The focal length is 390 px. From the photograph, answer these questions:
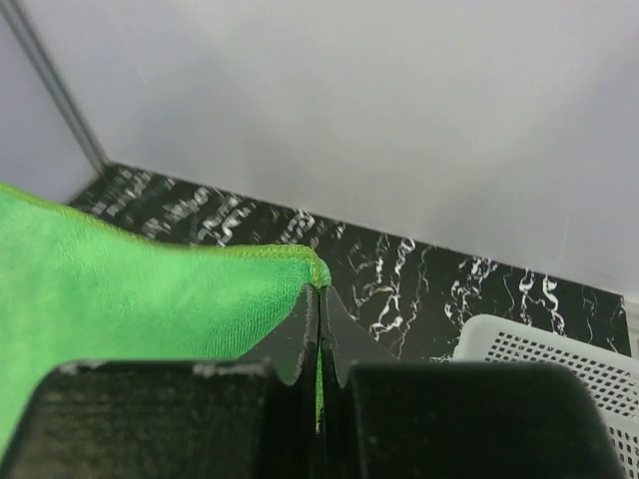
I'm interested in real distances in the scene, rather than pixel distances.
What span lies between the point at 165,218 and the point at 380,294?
1.544 feet

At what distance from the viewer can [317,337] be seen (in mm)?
98

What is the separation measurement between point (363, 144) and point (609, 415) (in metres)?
0.532

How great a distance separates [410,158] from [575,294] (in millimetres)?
375

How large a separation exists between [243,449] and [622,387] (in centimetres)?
64.6

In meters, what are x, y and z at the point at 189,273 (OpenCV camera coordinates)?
(-0.062, 0.014, 0.181)

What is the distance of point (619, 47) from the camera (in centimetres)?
42.6

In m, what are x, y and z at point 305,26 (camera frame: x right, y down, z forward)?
(-0.025, -0.298, 0.532)

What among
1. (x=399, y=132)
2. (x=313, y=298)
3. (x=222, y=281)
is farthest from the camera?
(x=399, y=132)

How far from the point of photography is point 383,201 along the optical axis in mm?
719

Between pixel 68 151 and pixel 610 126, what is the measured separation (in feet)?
3.317

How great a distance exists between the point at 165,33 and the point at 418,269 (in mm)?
581

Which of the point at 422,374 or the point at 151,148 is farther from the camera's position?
the point at 151,148

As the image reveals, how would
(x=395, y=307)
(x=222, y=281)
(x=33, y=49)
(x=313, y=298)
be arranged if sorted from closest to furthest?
(x=313, y=298)
(x=222, y=281)
(x=395, y=307)
(x=33, y=49)

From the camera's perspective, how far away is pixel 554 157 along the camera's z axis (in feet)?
1.781

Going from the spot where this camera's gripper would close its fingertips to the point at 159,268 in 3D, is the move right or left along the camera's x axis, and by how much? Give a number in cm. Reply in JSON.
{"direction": "left", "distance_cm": 7.7}

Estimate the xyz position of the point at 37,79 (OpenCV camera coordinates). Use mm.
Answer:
(-564, -324, 762)

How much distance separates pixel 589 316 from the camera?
643 millimetres

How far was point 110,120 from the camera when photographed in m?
0.832

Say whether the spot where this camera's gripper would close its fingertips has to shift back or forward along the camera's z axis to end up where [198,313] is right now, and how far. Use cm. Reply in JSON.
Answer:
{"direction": "forward", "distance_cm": 3.3}

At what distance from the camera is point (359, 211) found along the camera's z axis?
2.487 ft

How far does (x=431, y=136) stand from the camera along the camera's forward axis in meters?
0.587

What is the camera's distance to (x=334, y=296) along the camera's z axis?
0.431 ft

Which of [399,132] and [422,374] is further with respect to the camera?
[399,132]

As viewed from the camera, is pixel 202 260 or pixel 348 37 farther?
pixel 348 37

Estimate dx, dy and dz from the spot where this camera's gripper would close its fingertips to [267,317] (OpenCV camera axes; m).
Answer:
(-0.023, 0.013, 0.020)

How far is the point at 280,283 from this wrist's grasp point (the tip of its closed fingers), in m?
0.022
